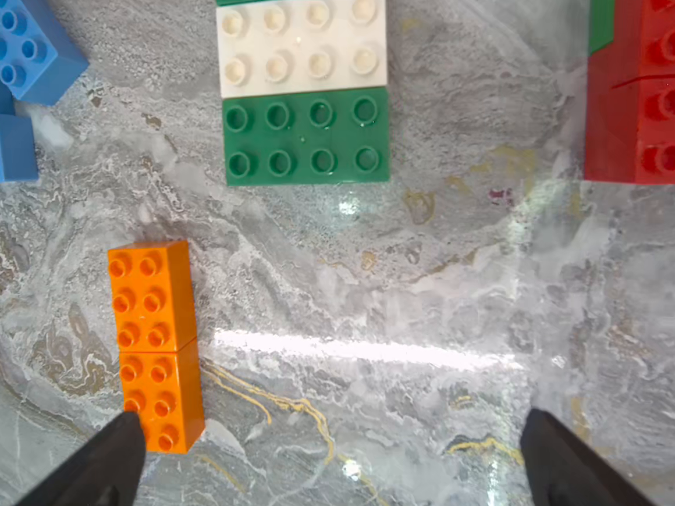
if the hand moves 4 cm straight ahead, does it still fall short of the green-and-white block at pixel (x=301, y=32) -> Yes
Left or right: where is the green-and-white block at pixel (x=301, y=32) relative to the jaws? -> Left
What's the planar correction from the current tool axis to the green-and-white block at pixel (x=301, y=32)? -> Left by 1.1 cm, then up by 7.8 cm
